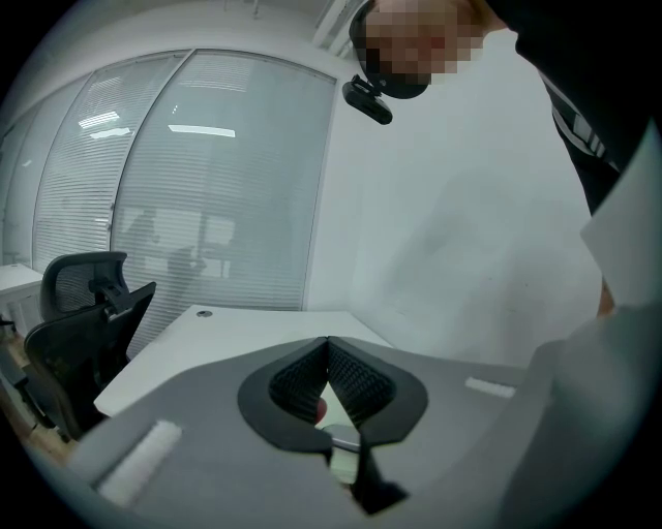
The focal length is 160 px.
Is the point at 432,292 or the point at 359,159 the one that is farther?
the point at 359,159

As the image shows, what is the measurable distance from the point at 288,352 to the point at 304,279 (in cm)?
78.6

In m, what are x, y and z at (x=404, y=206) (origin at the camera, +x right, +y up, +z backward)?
(0.336, 0.262, -0.640)

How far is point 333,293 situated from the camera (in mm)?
927

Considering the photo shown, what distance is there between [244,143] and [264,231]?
1.580 feet

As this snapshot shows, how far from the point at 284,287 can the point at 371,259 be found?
0.489 m

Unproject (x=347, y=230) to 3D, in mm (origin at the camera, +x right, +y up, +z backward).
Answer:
(99, 198, -912)

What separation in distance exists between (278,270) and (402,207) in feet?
2.227

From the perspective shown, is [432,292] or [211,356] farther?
[432,292]

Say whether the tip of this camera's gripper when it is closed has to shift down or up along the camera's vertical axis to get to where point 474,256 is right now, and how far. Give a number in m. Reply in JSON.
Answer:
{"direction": "up", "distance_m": 0.076}

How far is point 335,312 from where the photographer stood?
829 mm

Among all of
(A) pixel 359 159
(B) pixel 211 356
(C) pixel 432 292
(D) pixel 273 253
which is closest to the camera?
(B) pixel 211 356

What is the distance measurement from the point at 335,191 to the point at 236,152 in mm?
569

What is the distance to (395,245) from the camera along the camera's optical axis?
68.1 cm

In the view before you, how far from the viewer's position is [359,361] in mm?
69

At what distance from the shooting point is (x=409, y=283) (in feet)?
1.978

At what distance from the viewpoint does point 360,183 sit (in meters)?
0.909

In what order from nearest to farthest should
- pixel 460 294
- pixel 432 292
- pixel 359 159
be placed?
pixel 460 294, pixel 432 292, pixel 359 159

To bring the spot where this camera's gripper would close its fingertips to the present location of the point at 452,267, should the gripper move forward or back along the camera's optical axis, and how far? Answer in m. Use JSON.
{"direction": "forward", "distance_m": 0.339}

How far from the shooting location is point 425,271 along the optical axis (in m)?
0.540

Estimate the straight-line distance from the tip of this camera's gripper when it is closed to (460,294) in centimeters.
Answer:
51.4

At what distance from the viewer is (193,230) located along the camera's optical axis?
583 mm

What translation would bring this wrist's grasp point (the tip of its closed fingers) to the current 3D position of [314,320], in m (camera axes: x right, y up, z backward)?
(-0.079, -0.210, -0.583)

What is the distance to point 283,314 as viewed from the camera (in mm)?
712

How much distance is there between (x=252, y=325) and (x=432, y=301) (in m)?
0.692

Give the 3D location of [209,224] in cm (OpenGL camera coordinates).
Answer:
(-56.5, 18.5, -61.2)

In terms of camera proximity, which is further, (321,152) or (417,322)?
(321,152)
